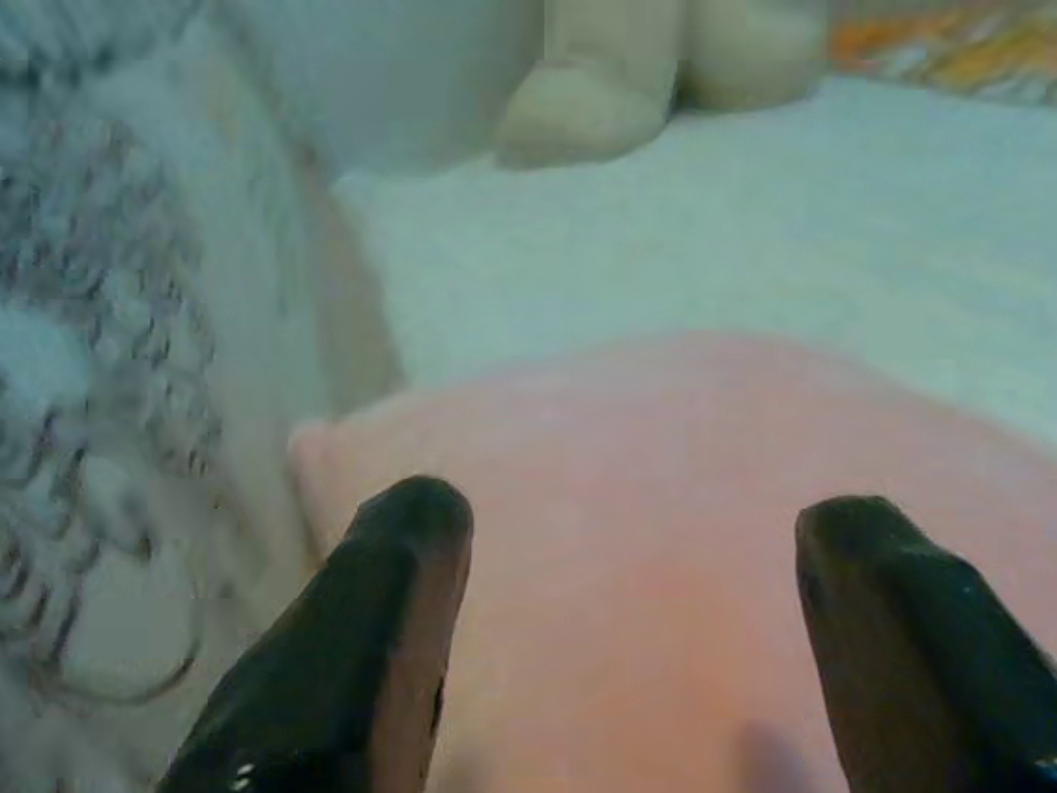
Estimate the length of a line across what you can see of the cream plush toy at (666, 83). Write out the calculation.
Real size ≈ 38.4 cm
Endpoints: (524, 83), (814, 83)
Size in the image = 814 − 524 = 290 px
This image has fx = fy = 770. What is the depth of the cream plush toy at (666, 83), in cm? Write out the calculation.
Distance from the camera = focal length × real size ÷ size in the image = 770 × 38.4 ÷ 290 = 102.0 cm
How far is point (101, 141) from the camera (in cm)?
22.9
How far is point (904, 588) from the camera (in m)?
0.075
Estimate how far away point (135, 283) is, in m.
0.200
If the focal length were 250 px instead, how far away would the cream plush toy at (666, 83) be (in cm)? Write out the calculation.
Distance from the camera = focal length × real size ÷ size in the image = 250 × 38.4 ÷ 290 = 33.1 cm
